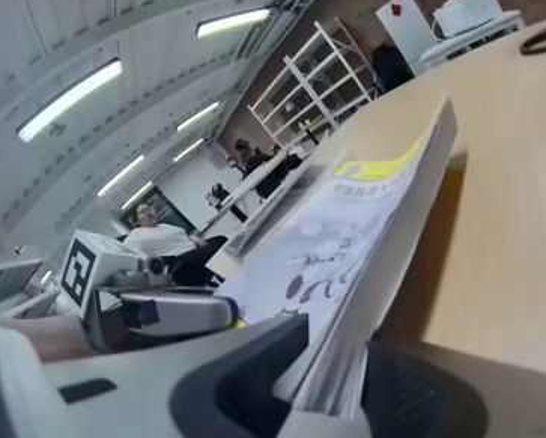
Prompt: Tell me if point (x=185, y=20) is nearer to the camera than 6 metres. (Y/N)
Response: Y

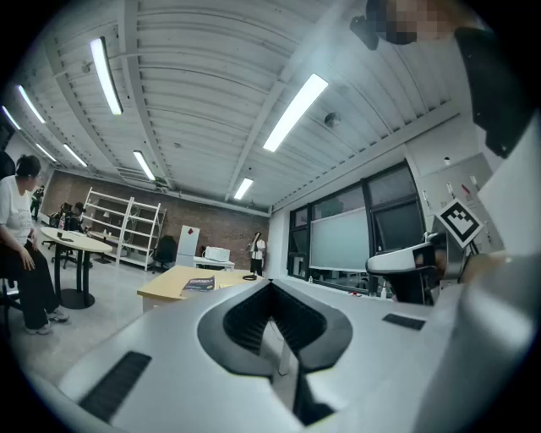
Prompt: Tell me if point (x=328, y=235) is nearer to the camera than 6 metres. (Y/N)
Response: Y

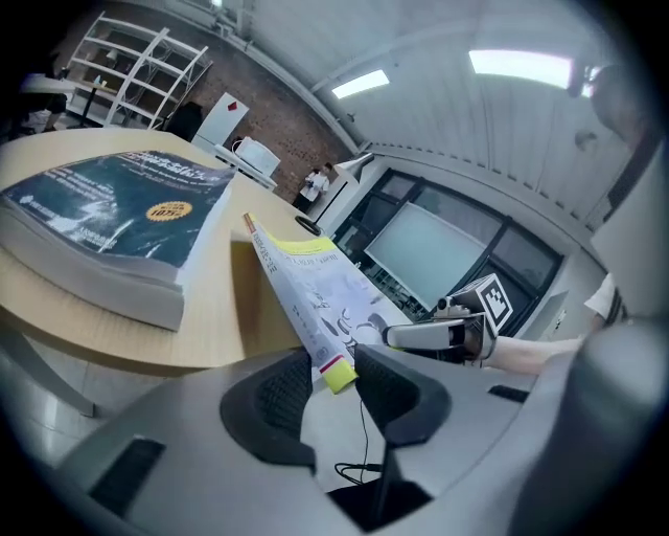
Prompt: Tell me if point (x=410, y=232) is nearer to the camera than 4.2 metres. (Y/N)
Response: Y

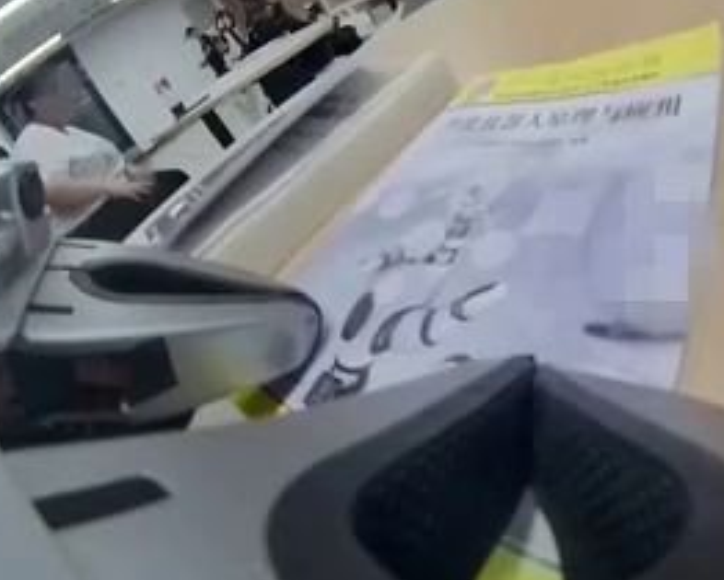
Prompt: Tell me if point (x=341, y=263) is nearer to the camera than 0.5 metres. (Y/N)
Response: Y

